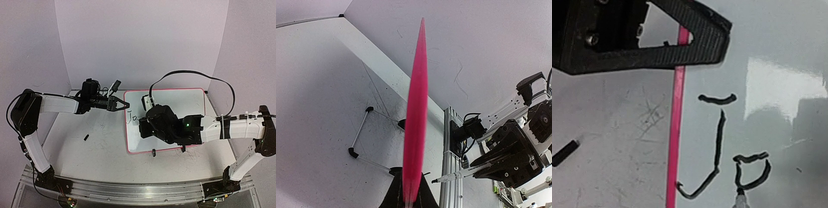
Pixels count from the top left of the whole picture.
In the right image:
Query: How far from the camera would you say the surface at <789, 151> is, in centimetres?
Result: Approximately 15.1 cm
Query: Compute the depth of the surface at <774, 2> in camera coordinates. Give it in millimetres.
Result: Approximately 140 mm
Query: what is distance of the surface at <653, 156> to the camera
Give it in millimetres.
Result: Approximately 388 mm
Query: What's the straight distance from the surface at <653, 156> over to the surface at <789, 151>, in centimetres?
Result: Approximately 25.6 cm
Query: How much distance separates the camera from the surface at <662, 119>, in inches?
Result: Approximately 16.5 in
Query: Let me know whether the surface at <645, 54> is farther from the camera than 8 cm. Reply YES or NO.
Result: YES
